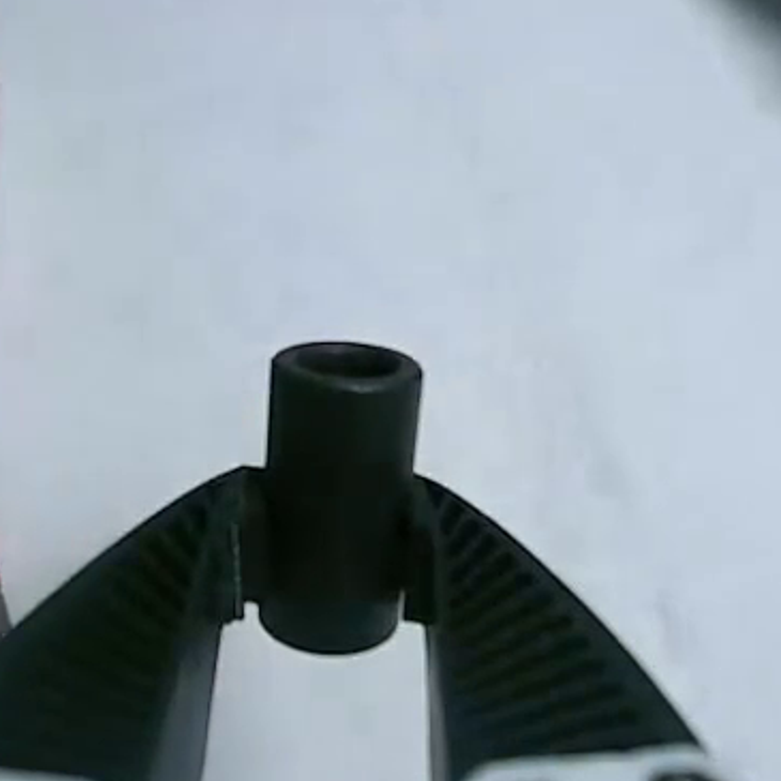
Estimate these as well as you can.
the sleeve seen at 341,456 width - 2.4 centimetres
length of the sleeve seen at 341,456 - 4.3 centimetres
